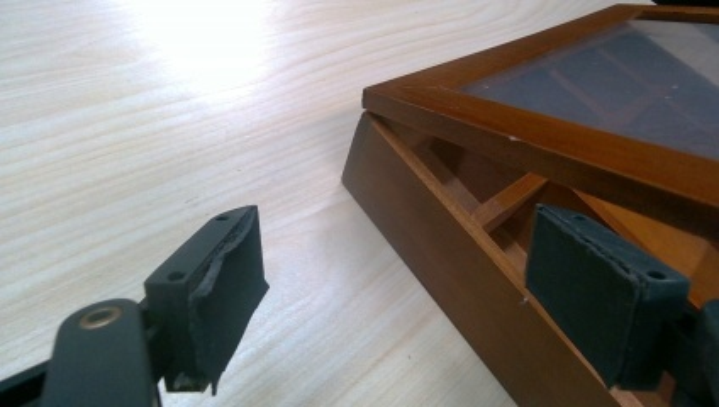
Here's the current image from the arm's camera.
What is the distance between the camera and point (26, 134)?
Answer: About 17.7 cm
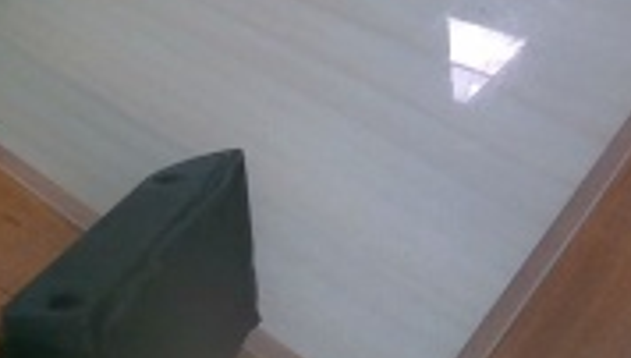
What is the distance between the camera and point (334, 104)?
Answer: About 19.8 cm
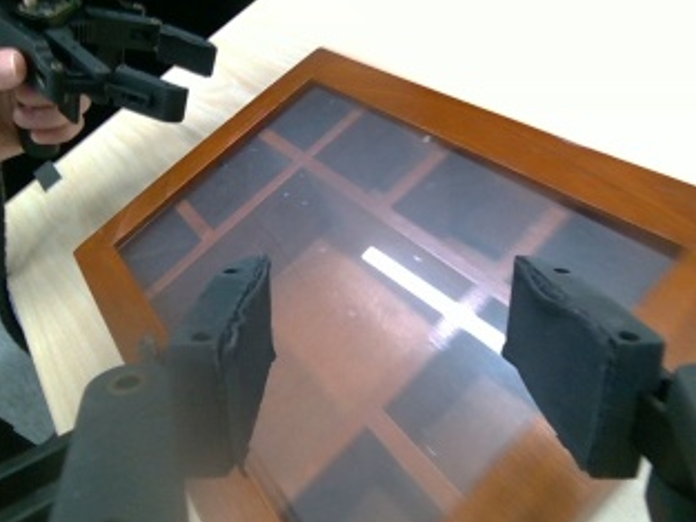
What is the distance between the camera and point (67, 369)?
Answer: About 31.4 cm
